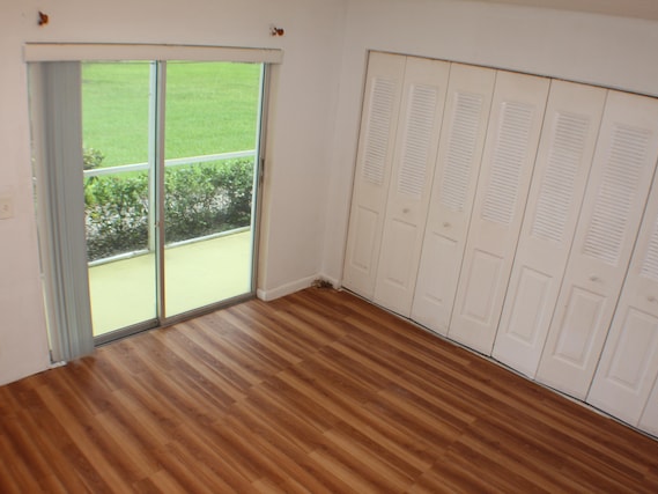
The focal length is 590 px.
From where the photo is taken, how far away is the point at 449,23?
4.48 meters

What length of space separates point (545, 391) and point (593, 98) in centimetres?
216

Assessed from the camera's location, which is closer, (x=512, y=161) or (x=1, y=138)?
(x=1, y=138)

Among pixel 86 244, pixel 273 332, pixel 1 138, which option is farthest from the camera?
pixel 273 332

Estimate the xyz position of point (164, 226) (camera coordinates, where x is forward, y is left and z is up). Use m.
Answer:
(4.57, 1.27, 0.16)

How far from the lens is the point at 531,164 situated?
4318 millimetres

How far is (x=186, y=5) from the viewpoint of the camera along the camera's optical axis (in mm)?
3989

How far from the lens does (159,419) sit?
3.74 metres

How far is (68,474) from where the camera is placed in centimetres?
324

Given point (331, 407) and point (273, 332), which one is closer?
point (331, 407)

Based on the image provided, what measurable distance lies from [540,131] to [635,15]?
0.94 m

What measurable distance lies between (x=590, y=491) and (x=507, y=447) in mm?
531

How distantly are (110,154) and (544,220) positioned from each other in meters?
3.13

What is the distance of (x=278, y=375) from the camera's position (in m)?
4.34

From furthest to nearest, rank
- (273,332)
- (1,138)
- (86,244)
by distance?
(273,332) → (86,244) → (1,138)

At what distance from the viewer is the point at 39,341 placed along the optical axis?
3.95m

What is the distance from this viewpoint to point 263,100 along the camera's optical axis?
4.87 meters

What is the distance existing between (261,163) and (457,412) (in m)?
2.55

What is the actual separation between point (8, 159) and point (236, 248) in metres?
2.16

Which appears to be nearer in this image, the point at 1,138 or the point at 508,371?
the point at 1,138

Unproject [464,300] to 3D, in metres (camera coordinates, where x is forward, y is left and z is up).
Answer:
(4.90, -1.11, -0.44)

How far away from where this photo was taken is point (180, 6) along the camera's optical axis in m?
3.96

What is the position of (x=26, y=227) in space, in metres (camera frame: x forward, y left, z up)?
(3.68, 1.90, 0.12)
